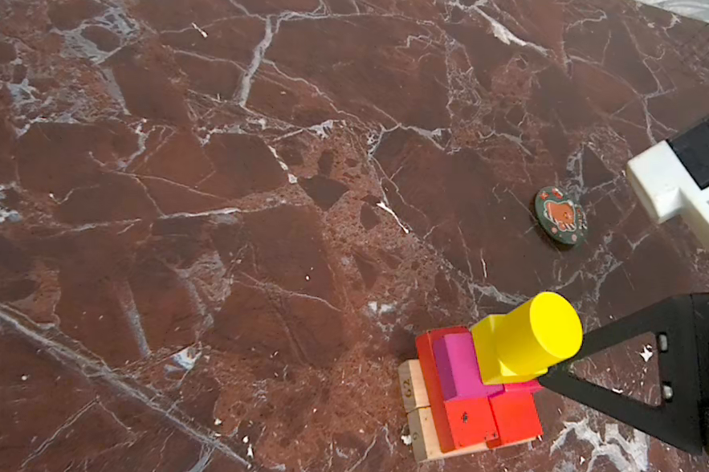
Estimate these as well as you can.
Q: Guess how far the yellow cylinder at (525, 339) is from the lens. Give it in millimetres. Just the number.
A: 250
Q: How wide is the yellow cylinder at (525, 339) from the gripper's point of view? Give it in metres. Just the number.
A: 0.031
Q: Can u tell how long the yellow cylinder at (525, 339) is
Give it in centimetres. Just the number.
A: 5.4
